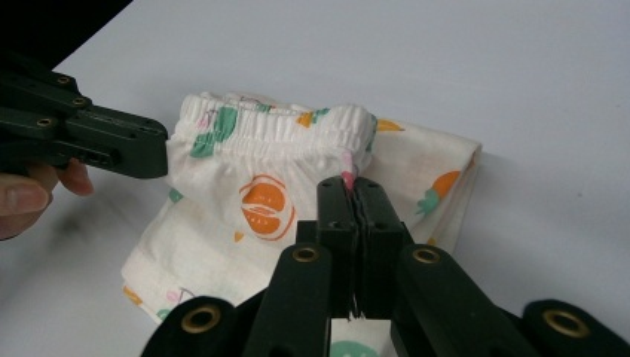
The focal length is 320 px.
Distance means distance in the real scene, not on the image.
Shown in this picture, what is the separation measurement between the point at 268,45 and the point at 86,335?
0.769 ft

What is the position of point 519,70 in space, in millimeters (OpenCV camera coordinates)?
(104, -55, 162)

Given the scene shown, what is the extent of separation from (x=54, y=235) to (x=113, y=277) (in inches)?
3.49

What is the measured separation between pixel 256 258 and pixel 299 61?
0.16m

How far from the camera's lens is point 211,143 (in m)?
0.13

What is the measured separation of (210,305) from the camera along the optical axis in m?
0.06

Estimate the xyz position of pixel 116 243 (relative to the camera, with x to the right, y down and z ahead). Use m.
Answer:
(-0.127, 0.042, 0.206)

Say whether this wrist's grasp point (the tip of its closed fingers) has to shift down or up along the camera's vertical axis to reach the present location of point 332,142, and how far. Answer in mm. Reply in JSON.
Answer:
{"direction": "up", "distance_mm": 18}

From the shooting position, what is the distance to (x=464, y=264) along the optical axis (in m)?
0.12

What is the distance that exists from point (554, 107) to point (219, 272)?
0.556 ft

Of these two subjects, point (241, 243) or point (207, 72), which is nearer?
point (241, 243)

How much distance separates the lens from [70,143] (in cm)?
14.0

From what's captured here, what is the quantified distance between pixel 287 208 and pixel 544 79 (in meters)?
0.14

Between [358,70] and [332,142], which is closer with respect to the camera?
[332,142]

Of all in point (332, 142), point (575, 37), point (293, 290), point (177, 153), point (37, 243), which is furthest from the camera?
point (37, 243)

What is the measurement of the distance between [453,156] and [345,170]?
5.3cm

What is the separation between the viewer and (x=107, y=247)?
0.681ft

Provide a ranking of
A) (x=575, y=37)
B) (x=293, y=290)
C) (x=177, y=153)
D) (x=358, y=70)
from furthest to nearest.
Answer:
(x=358, y=70), (x=575, y=37), (x=177, y=153), (x=293, y=290)

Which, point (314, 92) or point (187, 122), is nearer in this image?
point (187, 122)

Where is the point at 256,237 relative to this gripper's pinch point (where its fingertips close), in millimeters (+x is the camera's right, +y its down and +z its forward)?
(-30, 15, 6)

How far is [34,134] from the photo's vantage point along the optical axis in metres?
0.13

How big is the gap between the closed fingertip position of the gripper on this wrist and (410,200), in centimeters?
3.3

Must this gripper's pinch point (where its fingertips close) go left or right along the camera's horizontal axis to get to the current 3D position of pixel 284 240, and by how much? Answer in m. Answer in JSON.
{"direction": "left", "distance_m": 0.019}

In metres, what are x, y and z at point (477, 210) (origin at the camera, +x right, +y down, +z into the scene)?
(0.067, 0.013, 0.133)

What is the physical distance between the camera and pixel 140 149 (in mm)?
144

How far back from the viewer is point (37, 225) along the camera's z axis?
0.25 metres

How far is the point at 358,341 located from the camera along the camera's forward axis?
100mm
